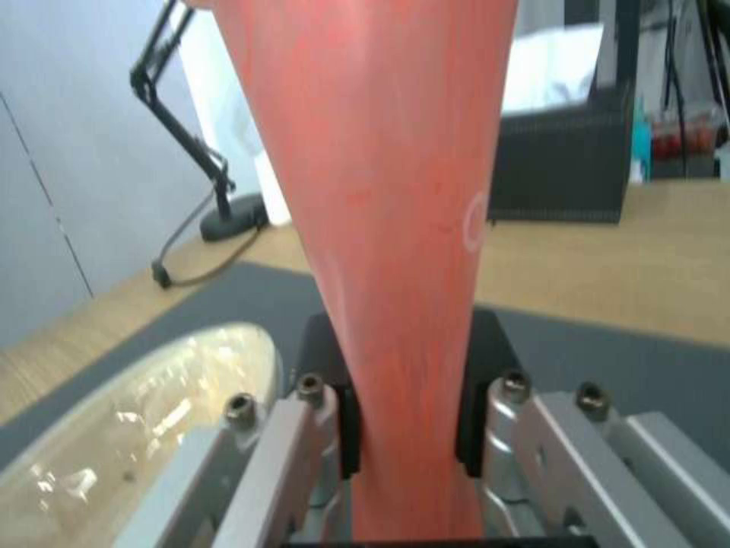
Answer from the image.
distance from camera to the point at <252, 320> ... 0.432 meters
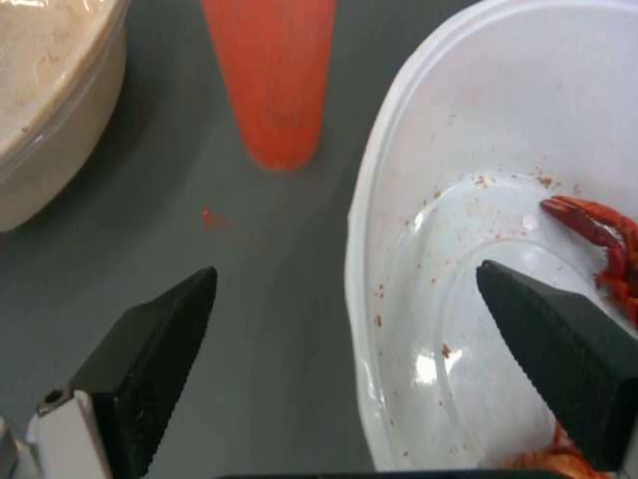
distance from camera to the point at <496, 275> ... 0.110 meters
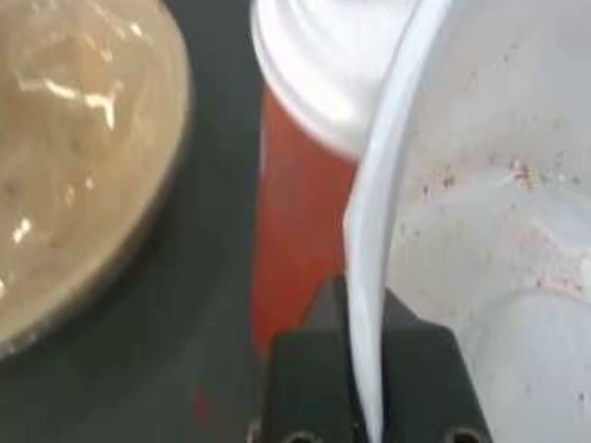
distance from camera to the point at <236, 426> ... 0.336 meters
